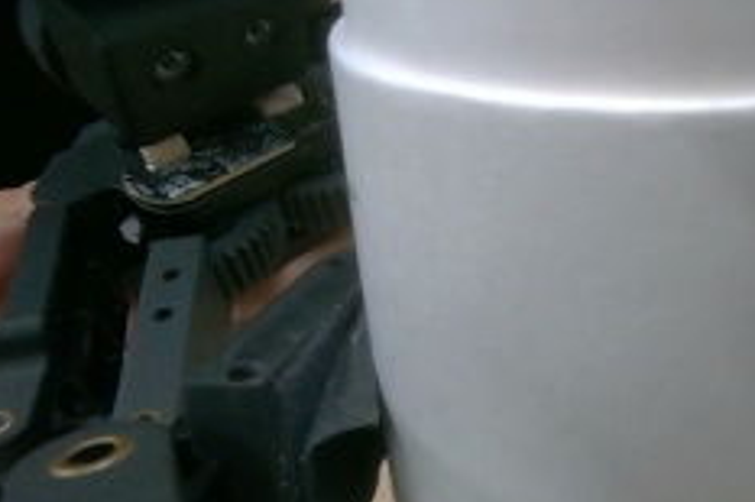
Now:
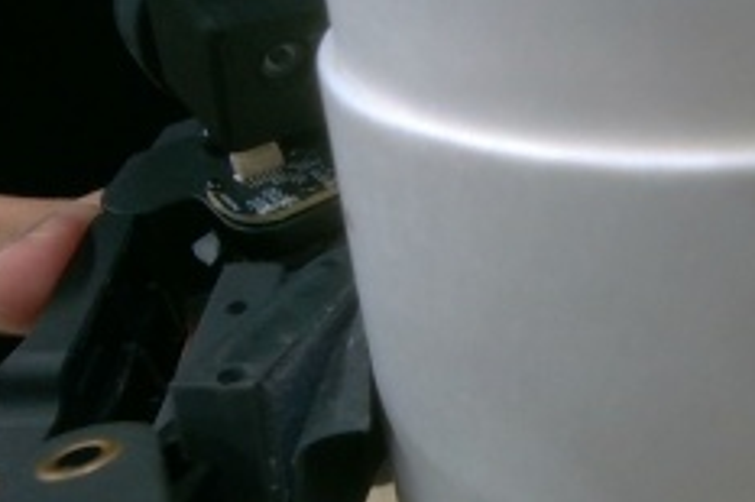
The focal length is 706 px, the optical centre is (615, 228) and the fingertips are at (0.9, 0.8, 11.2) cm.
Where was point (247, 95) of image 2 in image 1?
[144, 98]
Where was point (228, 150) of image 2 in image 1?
[137, 145]
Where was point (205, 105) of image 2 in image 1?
[109, 108]
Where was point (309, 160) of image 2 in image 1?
[212, 148]
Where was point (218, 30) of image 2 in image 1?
[111, 46]
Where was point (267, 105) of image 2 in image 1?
[163, 104]
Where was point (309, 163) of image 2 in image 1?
[212, 150]
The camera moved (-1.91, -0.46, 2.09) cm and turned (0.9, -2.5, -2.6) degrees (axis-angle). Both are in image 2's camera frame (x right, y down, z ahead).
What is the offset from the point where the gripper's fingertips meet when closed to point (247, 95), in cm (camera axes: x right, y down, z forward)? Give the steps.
Match in image 1: (144, 98)
Lens distortion: too large to triangulate
Estimated depth ≈ 13.0 cm
Right of the camera = (x - centre x) × depth / focal length = (247 - 615) × 13.0 / 706 = -6.8 cm
Down from the camera = (y - centre y) × depth / focal length = (95 - 228) × 13.0 / 706 = -2.4 cm
From the fingertips = (right, down, depth) - fingertips = (-6.8, -2.4, 13.0) - (0.9, 0.8, 11.2) = (-7.7, -3.2, 1.8) cm
Between the fingers? no
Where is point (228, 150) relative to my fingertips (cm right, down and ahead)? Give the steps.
Match in image 1: (137, 145)
Lens distortion: too large to triangulate
Estimated depth ≈ 13.5 cm
Right of the camera = (x - centre x) × depth / focal length = (228 - 615) × 13.5 / 706 = -7.4 cm
Down from the camera = (y - centre y) × depth / focal length = (150 - 228) × 13.5 / 706 = -1.5 cm
From the fingertips = (right, down, depth) - fingertips = (-7.4, -1.5, 13.5) - (0.9, 0.8, 11.2) = (-8.3, -2.3, 2.3) cm
Between the fingers? no
